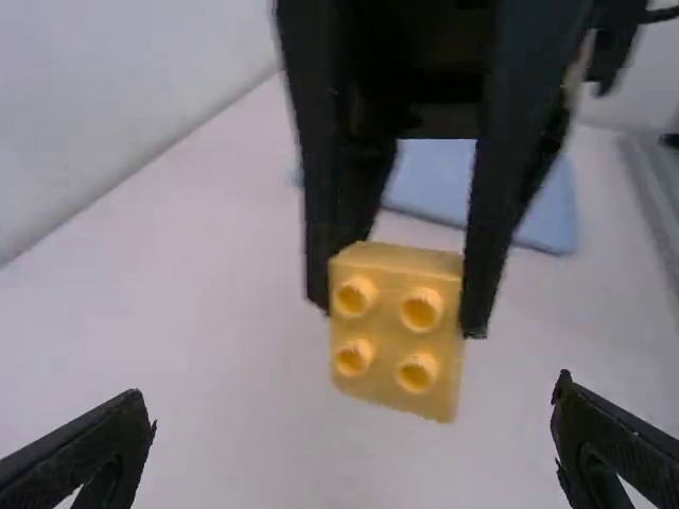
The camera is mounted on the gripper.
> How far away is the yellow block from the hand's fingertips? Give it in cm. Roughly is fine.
2
